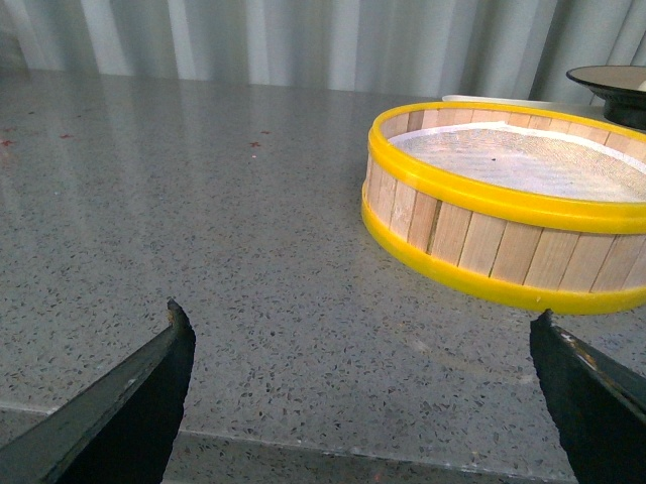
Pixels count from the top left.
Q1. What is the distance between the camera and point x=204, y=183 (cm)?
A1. 36.1 centimetres from the camera.

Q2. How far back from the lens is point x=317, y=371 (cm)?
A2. Close to 18.3 centimetres.

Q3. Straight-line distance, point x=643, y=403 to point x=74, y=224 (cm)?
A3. About 32.4 centimetres apart.

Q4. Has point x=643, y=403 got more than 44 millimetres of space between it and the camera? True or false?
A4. True

